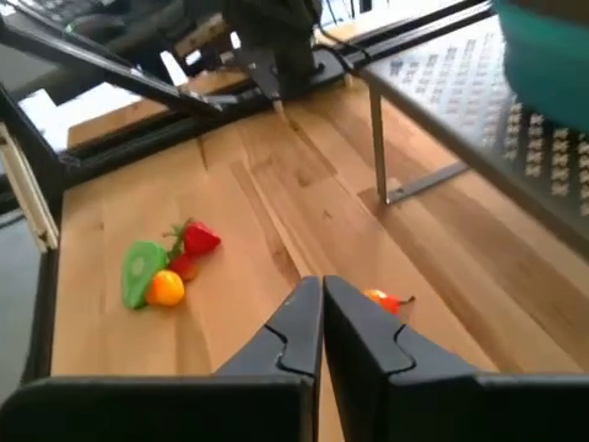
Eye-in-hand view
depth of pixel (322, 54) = 56.3 centimeters
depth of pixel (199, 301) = 34.7 centimeters
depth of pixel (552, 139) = 20.0 centimeters
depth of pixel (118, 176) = 51.1 centimeters
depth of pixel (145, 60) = 73.0 centimeters
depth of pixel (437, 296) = 30.4 centimeters
